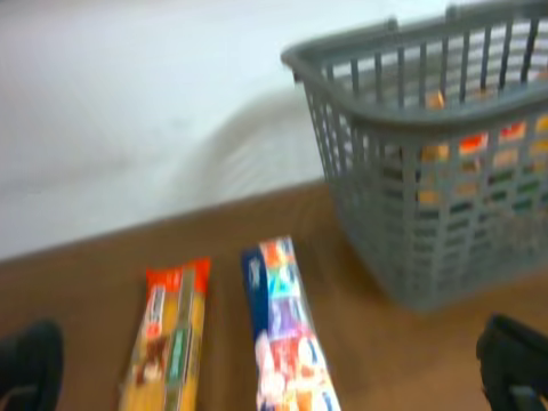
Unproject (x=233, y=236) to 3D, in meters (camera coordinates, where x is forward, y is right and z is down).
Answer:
(0.632, -0.068, 0.053)

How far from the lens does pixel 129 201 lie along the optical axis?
686 millimetres

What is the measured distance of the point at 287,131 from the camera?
671 millimetres

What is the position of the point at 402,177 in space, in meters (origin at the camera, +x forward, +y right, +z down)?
(0.314, 0.111, -0.024)

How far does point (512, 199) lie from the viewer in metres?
0.344

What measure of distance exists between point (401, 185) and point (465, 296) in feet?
0.739

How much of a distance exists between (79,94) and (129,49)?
104mm

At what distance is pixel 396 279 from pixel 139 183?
1.548ft

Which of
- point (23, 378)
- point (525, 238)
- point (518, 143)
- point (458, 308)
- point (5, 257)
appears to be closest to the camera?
point (23, 378)

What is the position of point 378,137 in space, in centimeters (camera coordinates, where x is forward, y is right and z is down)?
(28.7, 8.2, -5.3)

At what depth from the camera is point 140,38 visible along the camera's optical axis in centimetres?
55.2

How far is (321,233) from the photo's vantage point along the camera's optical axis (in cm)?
59.7

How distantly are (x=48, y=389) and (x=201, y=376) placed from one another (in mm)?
374

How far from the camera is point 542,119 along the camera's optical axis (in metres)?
0.300

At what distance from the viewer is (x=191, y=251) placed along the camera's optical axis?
2.028ft

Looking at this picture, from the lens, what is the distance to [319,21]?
1.906 ft

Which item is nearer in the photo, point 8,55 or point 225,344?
point 225,344

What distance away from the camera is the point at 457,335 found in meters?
0.410

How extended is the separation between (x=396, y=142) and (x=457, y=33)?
34.7cm

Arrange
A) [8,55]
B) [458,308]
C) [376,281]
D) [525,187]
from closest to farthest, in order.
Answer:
[525,187], [458,308], [376,281], [8,55]

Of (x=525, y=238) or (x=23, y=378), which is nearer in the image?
(x=23, y=378)

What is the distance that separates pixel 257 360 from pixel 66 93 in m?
0.484

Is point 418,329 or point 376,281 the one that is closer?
point 418,329
